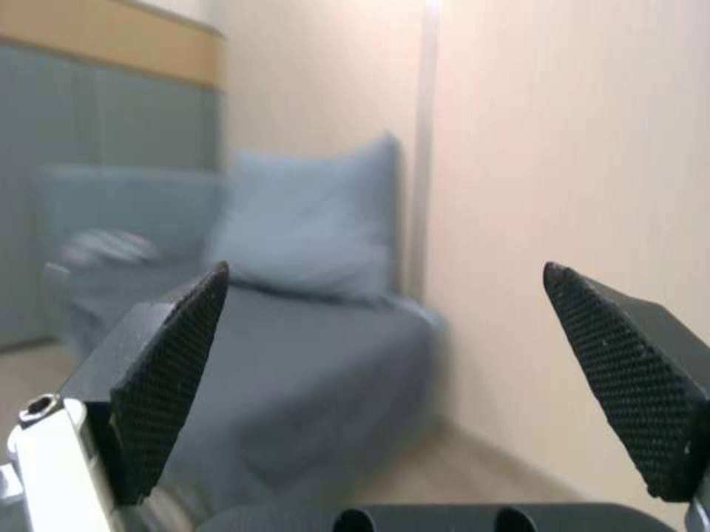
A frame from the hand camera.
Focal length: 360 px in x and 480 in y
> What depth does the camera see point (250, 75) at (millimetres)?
1723 mm
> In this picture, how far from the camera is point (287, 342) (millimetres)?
806 mm
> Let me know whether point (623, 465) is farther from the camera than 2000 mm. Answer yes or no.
no
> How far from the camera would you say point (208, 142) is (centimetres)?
191.7 cm
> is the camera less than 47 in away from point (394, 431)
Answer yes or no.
yes
